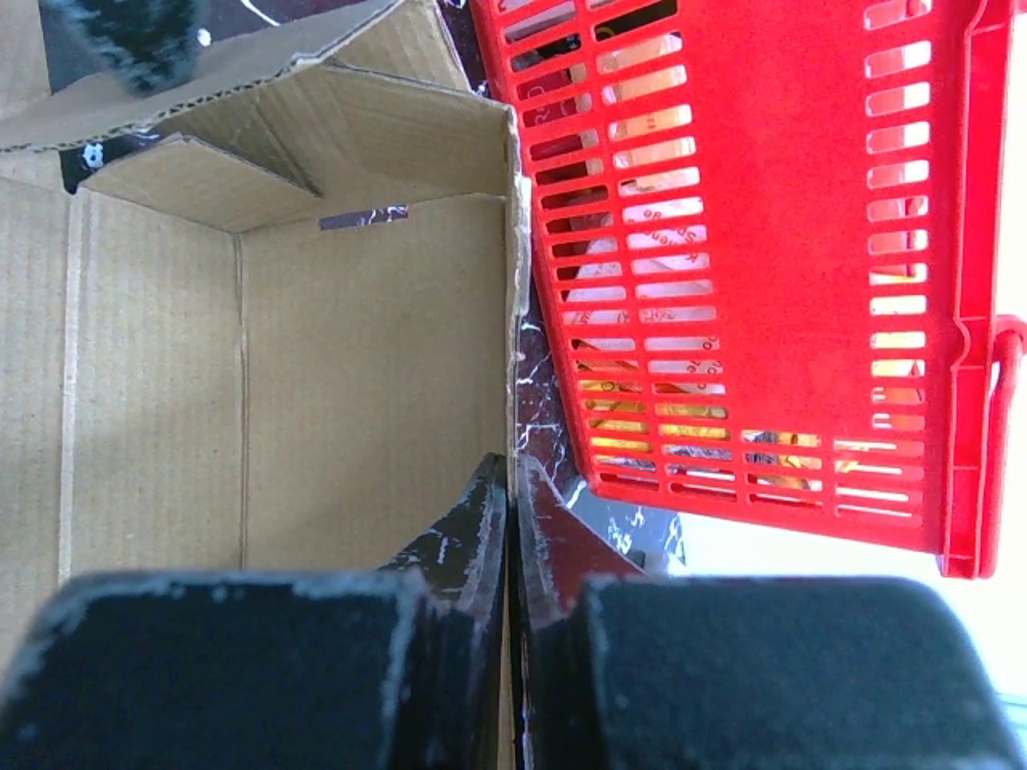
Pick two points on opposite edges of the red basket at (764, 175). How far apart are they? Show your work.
True size: about 22.7 cm
Opposite edges: (539, 288), (992, 288)
Size in pixels = 992 - 539 = 453 px
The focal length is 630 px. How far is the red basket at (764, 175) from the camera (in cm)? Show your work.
Distance = focal length * true size / size in pixels = 630 * 22.7 / 453 = 31.6 cm
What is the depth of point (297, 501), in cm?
18.7
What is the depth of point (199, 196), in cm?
16.4
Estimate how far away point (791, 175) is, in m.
0.295
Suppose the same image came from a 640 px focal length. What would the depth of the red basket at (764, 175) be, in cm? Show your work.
Distance = focal length * true size / size in pixels = 640 * 22.7 / 453 = 32.1 cm
